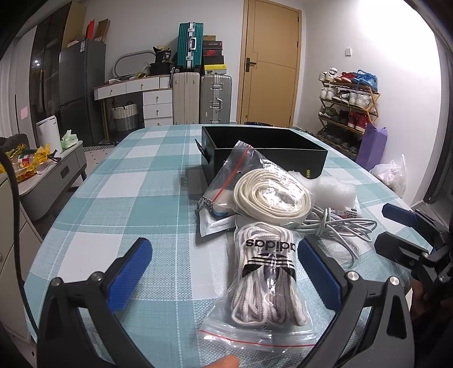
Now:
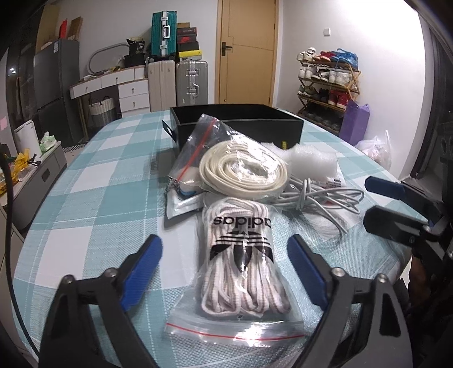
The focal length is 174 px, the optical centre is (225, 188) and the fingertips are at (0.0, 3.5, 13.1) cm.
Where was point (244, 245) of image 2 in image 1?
[273, 266]
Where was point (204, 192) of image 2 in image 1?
[236, 215]
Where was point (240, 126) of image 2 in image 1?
[271, 154]
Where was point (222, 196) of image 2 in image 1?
[253, 220]
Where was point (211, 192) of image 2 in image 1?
[243, 215]
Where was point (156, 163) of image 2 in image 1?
[185, 179]
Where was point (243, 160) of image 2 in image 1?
[274, 188]
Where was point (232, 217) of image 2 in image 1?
[263, 241]
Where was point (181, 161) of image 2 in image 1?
[216, 183]
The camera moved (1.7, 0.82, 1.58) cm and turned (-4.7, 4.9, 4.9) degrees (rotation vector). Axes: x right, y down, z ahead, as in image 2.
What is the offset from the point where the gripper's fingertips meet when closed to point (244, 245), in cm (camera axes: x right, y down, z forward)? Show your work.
In image 1: (273, 266)
Lens distortion: too large to triangulate
Depth ~ 10.6 cm
Right of the camera = (x - centre x) * depth / focal length = (244 - 225) * 10.6 / 174 = 1.2 cm
Down from the camera = (y - centre y) * depth / focal length = (245 - 188) * 10.6 / 174 = 3.5 cm
From the fingertips = (right, down, depth) - fingertips = (1.2, 3.5, 10.6) - (0.0, 3.5, 13.1) = (1.2, 0.0, -2.5) cm
If I closed now, would that point be between the fingertips? yes
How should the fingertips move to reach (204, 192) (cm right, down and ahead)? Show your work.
In image 1: (236, 215)
Lens distortion: small
With the camera's turn undone = (236, 215) rotated by (4.7, -4.9, -4.9) degrees = (223, 200)
Disparity in x = 223 - 204 = 19 px
Pixels from centre = 223 - 225 = -2 px
Depth = (focal length * move right - pixels from centre * move ahead) / disparity = (174 * 1.7 - (-2) * 1.58) / 19 = (295.8 - (-3.16)) / 19 = 298.96 / 19 = 15.7 cm
Right of the camera = (x - centre x) * depth / focal length = (204 - 225) * 15.7 / 174 = -1.9 cm
Down from the camera = (y - centre y) * depth / focal length = (192 - 188) * 15.7 / 174 = 0.4 cm
From the fingertips = (right, down, depth) - fingertips = (-1.9, 0.4, 15.7) - (0.0, 3.5, 13.1) = (-1.9, -3.1, 2.6) cm
If I closed now, would that point be between the fingertips? no
